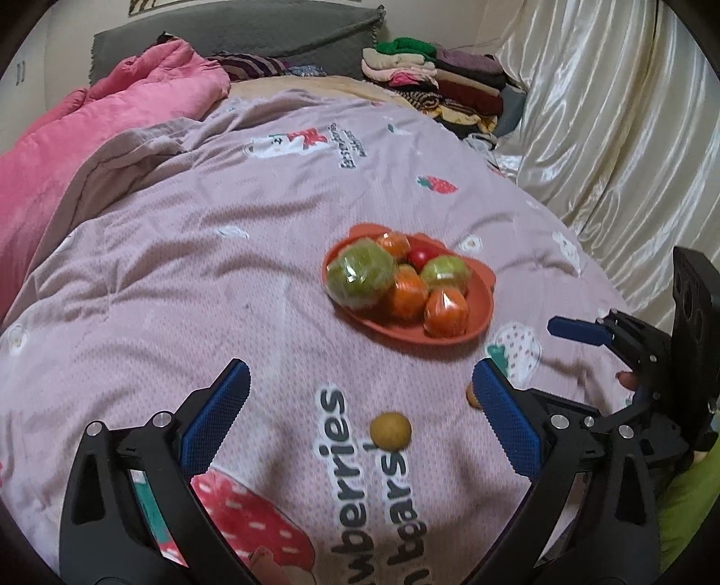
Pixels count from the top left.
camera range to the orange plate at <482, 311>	9.0 inches
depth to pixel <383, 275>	7.6 inches
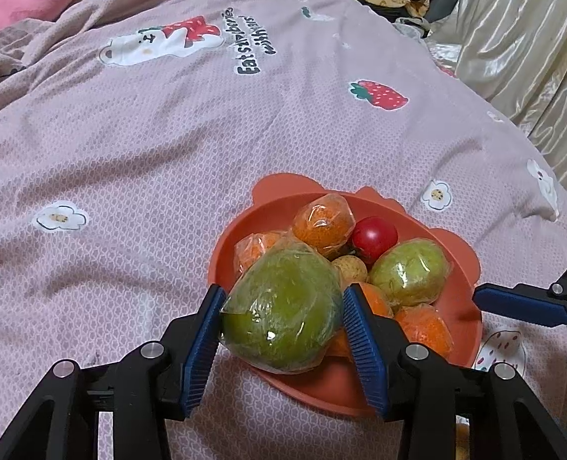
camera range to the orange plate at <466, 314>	6.1 inches
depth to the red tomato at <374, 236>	7.1 inches
